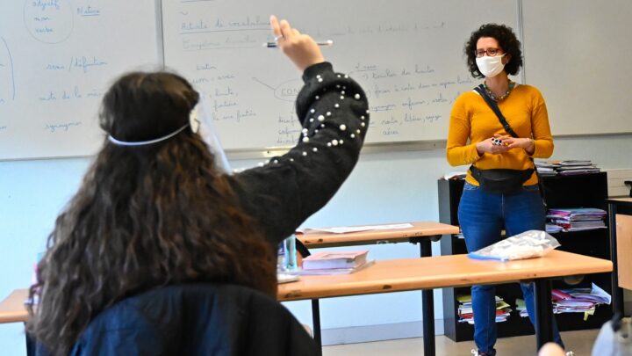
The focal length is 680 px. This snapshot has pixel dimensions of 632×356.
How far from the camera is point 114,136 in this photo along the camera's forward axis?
947 mm

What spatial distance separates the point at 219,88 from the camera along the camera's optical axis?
3.81 metres

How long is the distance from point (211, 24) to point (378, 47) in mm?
969

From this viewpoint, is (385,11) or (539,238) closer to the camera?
(539,238)

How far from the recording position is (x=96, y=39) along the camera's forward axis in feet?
12.3

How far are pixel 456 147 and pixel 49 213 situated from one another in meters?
2.28

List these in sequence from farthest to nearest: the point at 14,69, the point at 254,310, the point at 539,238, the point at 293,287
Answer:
the point at 14,69 → the point at 539,238 → the point at 293,287 → the point at 254,310

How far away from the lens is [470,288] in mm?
3898

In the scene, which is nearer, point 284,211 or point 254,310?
point 254,310

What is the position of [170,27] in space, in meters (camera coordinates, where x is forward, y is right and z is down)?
(3.78, -0.81, -0.84)

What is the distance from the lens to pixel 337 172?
3.63 feet

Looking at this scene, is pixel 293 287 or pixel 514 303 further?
pixel 514 303

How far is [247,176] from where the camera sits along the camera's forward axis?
1045 millimetres

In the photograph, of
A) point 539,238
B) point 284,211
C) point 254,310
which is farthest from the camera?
point 539,238

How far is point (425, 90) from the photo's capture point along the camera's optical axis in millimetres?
3967

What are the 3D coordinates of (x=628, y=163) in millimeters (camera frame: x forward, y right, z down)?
(4223, 1947, -93)

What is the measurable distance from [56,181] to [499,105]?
240cm

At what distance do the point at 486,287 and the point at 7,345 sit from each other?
8.65 ft

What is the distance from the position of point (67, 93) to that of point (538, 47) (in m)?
2.75

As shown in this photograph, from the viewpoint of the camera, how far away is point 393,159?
399 cm

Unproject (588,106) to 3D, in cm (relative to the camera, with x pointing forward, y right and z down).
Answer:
(412, 166, -43)

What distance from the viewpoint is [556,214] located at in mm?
3951

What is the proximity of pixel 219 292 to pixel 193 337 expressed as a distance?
7cm
